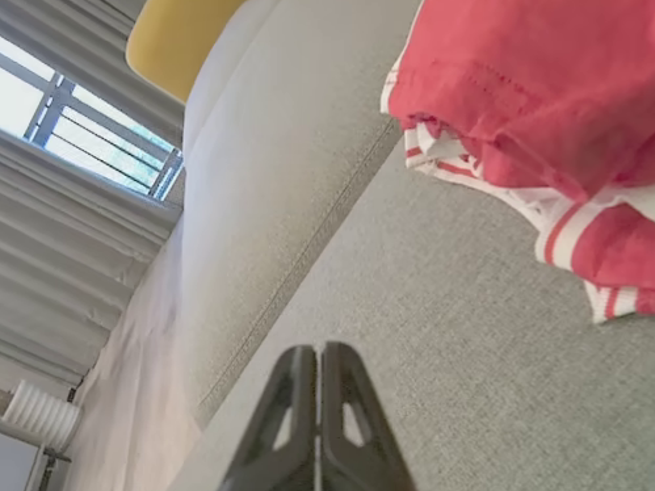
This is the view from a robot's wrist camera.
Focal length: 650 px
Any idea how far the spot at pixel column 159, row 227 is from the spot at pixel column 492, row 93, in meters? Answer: It's about 3.773m.
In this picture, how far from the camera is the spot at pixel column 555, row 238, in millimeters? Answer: Looks like 199mm.
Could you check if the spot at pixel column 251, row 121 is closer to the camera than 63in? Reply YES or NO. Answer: YES
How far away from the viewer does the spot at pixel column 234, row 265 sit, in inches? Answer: Approximately 26.6in.
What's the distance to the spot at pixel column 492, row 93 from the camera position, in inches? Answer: Estimated at 7.2in.
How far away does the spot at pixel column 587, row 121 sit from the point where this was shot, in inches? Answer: The camera is 6.2in from the spot at pixel column 587, row 121.
